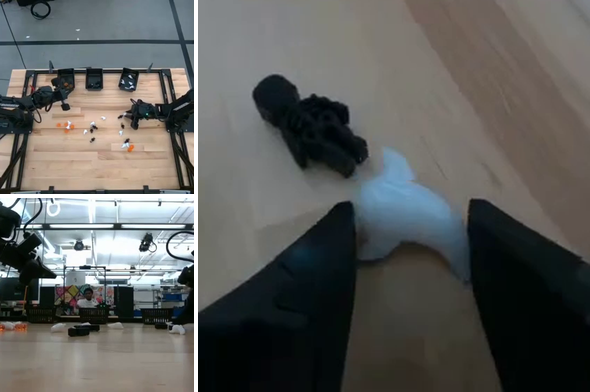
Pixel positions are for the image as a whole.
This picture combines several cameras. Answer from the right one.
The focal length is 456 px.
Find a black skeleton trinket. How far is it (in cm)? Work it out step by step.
Position in the image: (313, 124)
Opposite edges: (276, 74), (352, 175)
Apparent span = sqrt((352 - 276)**2 + (175 - 74)**2) = 126 px
Physical span ~ 3.5 cm
Distance = focal length * physical span / apparent span = 456 * 3.5 / 126 = 12.7 cm
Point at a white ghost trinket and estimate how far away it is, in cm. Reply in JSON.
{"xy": [403, 218], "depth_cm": 10.4}
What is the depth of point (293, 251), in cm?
7.8
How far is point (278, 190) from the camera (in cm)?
11.8
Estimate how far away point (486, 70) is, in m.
0.13
